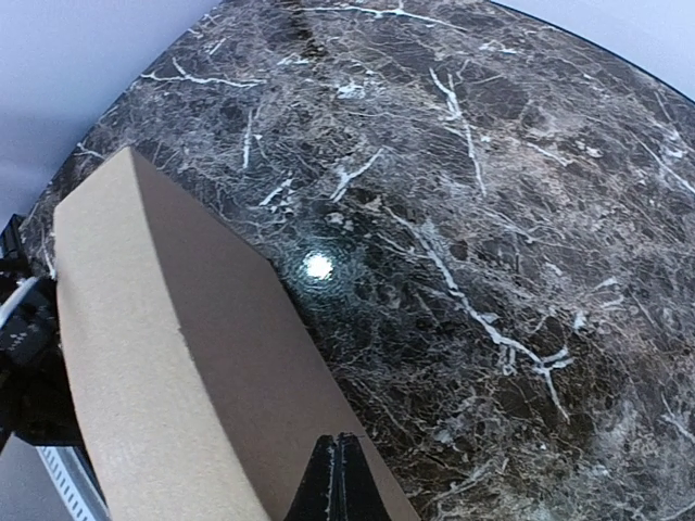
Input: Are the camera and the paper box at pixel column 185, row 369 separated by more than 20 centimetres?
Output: no
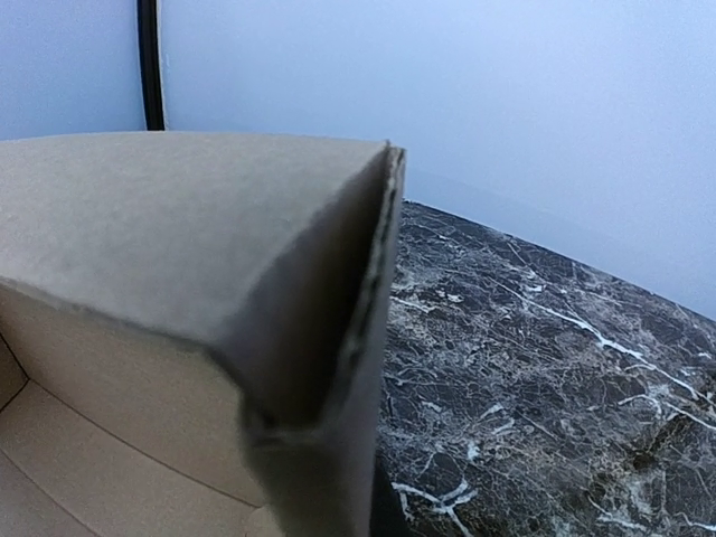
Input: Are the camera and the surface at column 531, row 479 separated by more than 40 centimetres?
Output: no
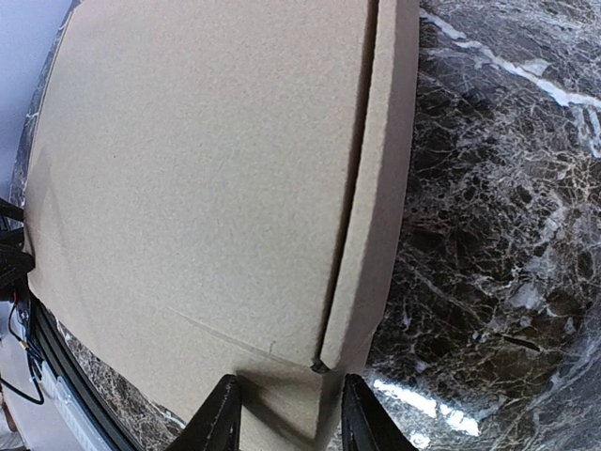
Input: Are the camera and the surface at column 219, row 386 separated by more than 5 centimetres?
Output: yes
